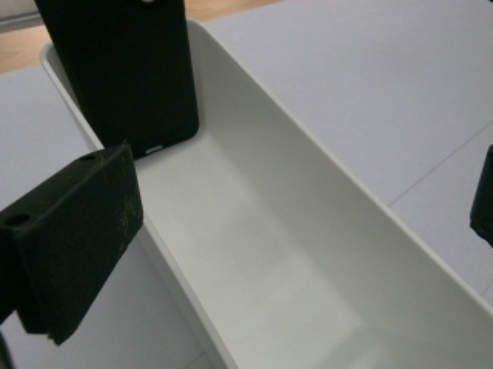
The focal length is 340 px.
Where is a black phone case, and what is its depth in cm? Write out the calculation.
Location: (117, 37)
Edge pixels: (71, 81), (190, 66)
Apparent size = √((190 - 71)² + (81 - 66)²) = 120 px
Real size ≈ 7.6 cm
Distance from the camera = focal length · real size / apparent size = 340 · 7.6 / 120 = 21.5 cm
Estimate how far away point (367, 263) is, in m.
0.182
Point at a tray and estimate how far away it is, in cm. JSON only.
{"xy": [310, 286], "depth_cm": 22.3}
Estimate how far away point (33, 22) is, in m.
1.361
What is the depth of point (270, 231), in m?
0.243
